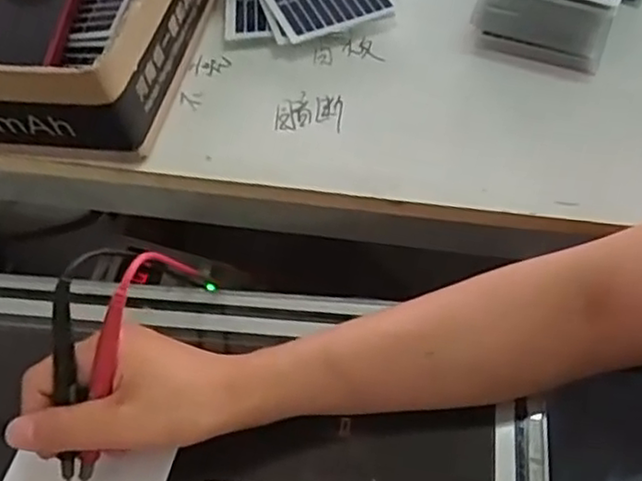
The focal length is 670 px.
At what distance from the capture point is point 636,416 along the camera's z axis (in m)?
0.537

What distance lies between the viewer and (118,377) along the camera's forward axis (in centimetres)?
35.7

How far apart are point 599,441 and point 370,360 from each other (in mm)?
294

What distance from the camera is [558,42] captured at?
0.456m

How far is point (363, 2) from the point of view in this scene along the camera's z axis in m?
0.500

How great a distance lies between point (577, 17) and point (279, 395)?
31.2 centimetres

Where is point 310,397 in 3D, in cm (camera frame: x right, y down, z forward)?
(-0.5, 8.5, 36.5)

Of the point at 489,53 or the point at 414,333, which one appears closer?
the point at 414,333

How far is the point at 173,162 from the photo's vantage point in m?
0.442

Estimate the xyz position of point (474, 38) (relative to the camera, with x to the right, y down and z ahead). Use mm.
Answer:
(112, -147, 478)

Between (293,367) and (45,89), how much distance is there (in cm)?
20.8

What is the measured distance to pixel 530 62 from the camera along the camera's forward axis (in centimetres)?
46.5

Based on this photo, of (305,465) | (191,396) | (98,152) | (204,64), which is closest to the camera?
(191,396)

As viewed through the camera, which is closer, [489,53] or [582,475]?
[489,53]

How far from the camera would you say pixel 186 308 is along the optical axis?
0.452m

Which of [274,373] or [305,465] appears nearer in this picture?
[274,373]

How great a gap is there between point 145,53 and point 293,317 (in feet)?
0.611

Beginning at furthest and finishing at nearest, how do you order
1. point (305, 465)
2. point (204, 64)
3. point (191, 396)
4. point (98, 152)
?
point (204, 64), point (98, 152), point (305, 465), point (191, 396)

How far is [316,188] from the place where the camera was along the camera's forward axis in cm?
42.2

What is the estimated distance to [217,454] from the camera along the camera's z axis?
1.317 feet

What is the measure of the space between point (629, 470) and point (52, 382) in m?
0.442

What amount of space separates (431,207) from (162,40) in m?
0.204

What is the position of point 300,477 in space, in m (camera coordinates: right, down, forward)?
(-0.011, 0.141, 0.401)
